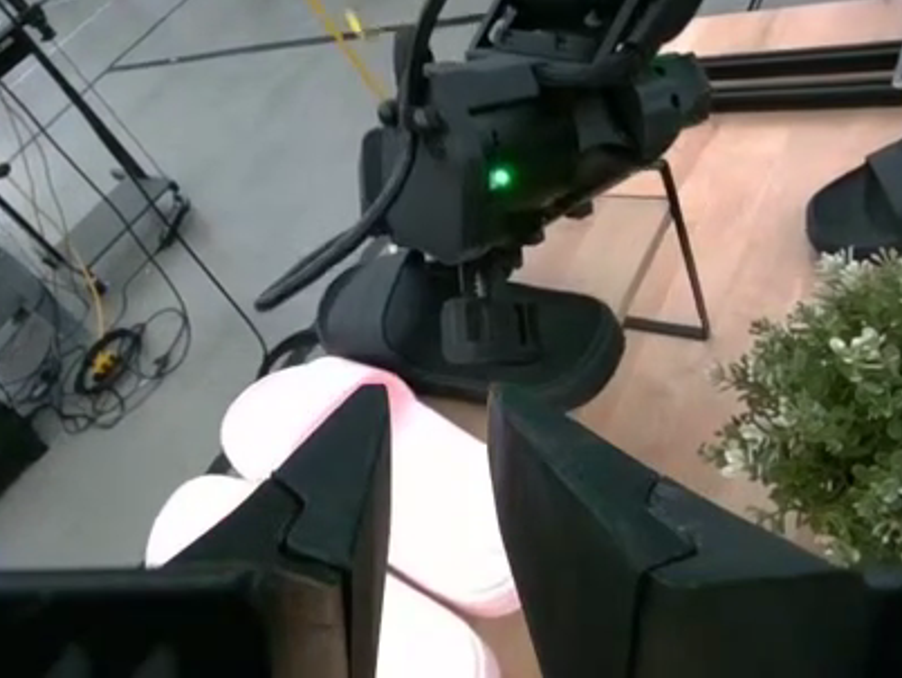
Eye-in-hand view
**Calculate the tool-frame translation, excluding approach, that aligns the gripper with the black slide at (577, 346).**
right 0.104m, down 0.115m

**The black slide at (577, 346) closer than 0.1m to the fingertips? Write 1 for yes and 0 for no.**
0

